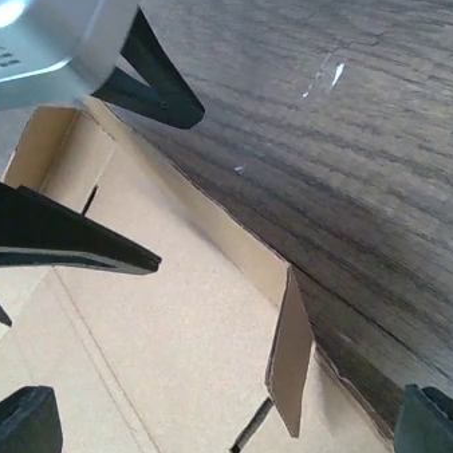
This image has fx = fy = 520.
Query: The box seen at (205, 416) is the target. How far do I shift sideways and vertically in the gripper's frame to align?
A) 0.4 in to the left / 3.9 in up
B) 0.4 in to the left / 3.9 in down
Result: B
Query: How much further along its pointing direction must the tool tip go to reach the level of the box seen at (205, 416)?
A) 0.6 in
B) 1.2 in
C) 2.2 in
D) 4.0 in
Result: D
